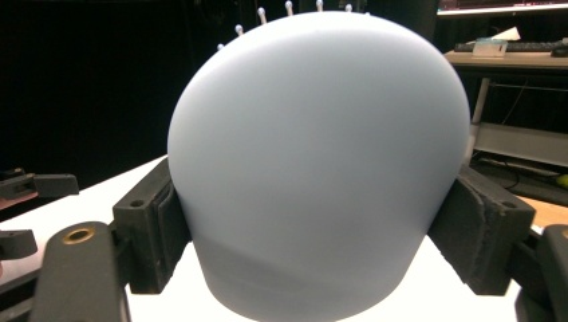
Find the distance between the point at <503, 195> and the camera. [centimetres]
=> 7.1 cm
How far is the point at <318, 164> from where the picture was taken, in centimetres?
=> 6.8 cm
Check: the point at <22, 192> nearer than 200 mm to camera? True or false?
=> false
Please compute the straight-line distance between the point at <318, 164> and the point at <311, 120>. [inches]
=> 0.4 in
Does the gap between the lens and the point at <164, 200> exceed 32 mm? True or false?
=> true
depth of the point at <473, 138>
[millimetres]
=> 1458 mm
